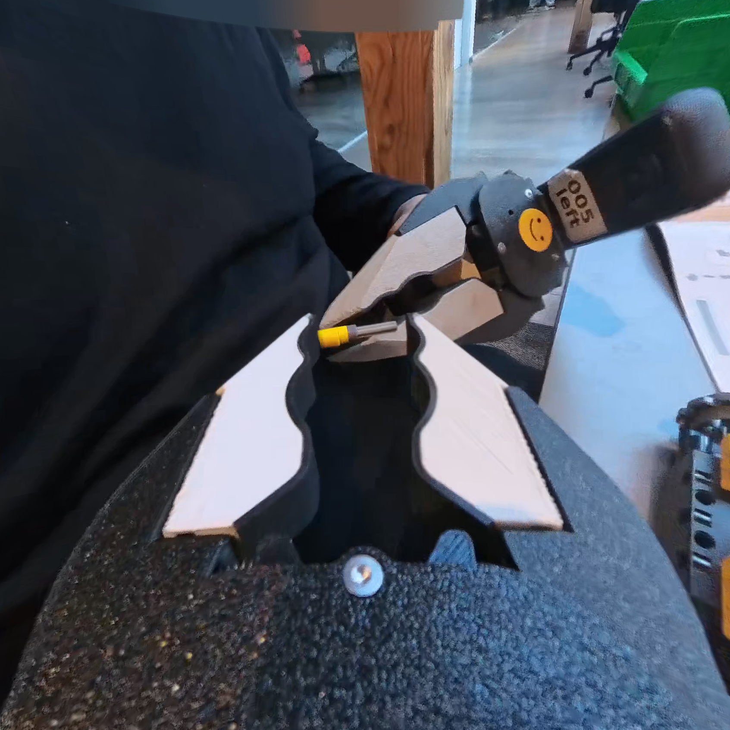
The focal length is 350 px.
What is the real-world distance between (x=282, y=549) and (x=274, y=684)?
0.018 meters

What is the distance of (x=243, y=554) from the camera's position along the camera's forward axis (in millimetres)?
66

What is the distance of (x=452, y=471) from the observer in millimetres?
73

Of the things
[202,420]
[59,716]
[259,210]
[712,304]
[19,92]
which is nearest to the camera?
[59,716]

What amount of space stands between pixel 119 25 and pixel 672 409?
314mm

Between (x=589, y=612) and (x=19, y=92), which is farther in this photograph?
(x=19, y=92)

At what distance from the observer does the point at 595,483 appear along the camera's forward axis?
7.1cm

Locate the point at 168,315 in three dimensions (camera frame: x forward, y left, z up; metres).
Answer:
(0.159, 0.090, 0.023)

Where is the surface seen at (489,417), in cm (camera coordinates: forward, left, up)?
(8.6, -3.0, -1.3)

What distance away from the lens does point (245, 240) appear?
18.5 cm

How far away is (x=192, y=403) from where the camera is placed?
153 millimetres

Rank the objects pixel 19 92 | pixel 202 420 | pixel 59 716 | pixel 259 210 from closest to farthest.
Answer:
pixel 59 716
pixel 202 420
pixel 19 92
pixel 259 210

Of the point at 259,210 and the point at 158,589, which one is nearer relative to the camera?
the point at 158,589

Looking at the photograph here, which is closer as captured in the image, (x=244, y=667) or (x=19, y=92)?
(x=244, y=667)

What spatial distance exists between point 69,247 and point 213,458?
0.404ft

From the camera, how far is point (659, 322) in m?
0.223

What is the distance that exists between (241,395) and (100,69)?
15.8 centimetres

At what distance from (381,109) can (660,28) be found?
0.537 m

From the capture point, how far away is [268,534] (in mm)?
67

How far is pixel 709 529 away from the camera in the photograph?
0.395ft

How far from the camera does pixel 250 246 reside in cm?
19.0

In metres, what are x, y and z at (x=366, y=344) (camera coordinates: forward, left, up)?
(0.162, 0.000, 0.010)

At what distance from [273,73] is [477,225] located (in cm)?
15.7
